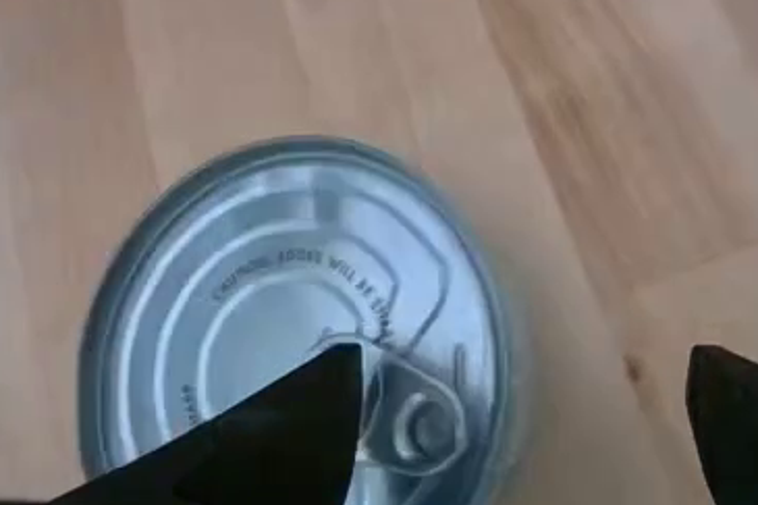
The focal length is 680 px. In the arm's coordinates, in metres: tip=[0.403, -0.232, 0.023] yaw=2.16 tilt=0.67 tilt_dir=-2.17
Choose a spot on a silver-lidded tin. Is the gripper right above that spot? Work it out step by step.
Silver-lidded tin: pixel (300, 250)
Spot straight below the gripper: (547, 395)
Error right in the picture ≈ -0.038 m
Error up in the picture ≈ 0.024 m
Picture right, in the arm's axes = (cos(yaw), sin(yaw)) = (cos(2.16), sin(2.16)) = (-0.556, 0.831)
Picture up, in the arm's axes = (-sin(yaw), cos(yaw)) = (-0.831, -0.556)
Move = error right × picture right + error up × picture up = -0.038 × (-0.556, 0.831) + 0.024 × (-0.831, -0.556) = (0.001, -0.045) m
Target = tip + move = (0.403, -0.232) + (0.001, -0.045) = (0.404, -0.277) m
Distance to move = √(0.001² + (-0.045)²) = 0.045 m
Lined up (within 0.02 m)? 0.045 ≥ 0.02, so no
